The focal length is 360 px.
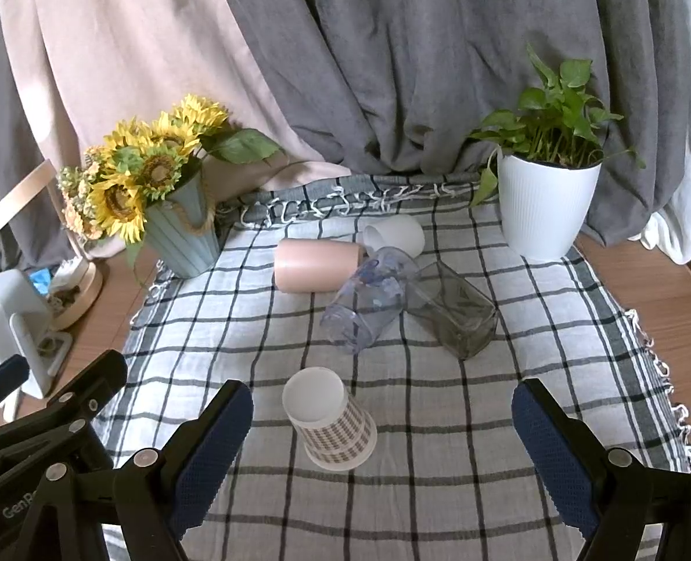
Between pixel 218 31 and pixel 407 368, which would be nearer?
pixel 407 368

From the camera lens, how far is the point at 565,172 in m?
0.326

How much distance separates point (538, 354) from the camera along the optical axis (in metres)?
0.335

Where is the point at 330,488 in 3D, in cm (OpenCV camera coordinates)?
(-1.8, 18.6, 28.3)

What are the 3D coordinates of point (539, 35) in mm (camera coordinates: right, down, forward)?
(245, -327, 334)

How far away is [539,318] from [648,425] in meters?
0.182

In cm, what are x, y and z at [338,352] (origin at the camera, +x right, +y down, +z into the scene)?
(-0.9, 8.0, 39.3)

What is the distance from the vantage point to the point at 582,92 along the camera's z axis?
1.010 feet

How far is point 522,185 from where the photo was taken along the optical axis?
0.372m

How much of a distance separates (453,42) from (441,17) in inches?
1.67

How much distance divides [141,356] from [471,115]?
592 mm

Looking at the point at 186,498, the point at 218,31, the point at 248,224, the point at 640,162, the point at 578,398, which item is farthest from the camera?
the point at 248,224

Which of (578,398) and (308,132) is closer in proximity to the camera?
(578,398)

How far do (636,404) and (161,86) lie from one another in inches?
29.63

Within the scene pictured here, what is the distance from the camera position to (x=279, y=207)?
60.9 centimetres

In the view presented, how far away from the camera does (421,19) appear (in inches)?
13.83

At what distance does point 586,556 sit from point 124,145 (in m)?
0.532

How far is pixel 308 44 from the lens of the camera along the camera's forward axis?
412 millimetres

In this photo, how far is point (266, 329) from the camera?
1.441 ft

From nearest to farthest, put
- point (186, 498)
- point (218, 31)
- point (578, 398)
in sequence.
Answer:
point (186, 498)
point (578, 398)
point (218, 31)

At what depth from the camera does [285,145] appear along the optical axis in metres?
0.586

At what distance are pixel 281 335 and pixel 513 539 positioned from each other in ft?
1.101
